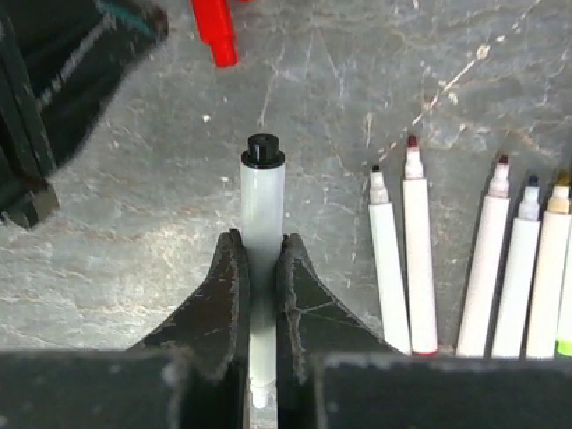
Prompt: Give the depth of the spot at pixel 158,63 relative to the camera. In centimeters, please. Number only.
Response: 22.0

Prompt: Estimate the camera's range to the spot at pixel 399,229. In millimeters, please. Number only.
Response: 216

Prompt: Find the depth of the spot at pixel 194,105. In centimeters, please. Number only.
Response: 22.0

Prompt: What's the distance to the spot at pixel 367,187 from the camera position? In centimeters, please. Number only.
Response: 21.5

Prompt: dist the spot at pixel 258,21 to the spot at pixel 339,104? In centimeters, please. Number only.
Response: 4.6

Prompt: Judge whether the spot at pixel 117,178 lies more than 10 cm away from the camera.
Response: yes

